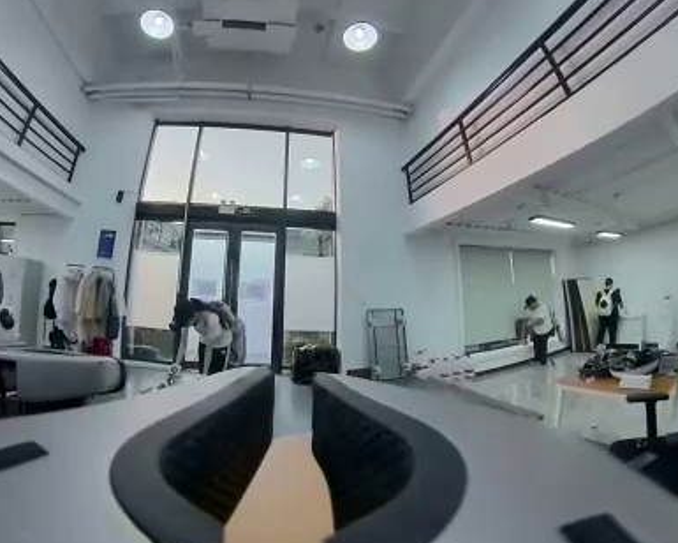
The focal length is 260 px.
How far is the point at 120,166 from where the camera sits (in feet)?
10.23

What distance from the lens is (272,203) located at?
4.04 meters

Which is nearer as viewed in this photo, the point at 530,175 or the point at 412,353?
the point at 530,175

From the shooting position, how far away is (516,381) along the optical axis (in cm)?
381.8

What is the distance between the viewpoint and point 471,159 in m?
3.03

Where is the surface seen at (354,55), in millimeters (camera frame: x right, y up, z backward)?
(411, 3835, -3905)

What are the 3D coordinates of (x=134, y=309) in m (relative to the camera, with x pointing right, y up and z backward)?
(-3.032, -0.645, -3.294)

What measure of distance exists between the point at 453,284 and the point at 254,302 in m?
3.33

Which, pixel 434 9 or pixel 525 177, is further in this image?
pixel 434 9

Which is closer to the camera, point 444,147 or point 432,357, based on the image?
point 444,147

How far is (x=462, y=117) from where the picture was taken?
2.99 meters

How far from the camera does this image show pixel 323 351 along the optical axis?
366.6 cm

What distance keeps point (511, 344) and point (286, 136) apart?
231.01 inches

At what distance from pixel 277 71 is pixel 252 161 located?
173.0 cm

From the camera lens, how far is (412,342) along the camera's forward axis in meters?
4.18

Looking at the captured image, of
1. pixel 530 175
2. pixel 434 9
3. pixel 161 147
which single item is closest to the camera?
pixel 530 175

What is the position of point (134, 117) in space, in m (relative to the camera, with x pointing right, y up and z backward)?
(-3.396, 2.581, -3.213)

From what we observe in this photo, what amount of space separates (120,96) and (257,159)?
2.65 metres

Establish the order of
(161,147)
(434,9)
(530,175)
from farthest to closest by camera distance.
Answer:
(161,147) → (434,9) → (530,175)

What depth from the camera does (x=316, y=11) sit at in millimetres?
3004

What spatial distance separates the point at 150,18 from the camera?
6.351 ft

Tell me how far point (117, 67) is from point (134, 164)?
2125 mm

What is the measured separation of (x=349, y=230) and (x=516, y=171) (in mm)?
2466
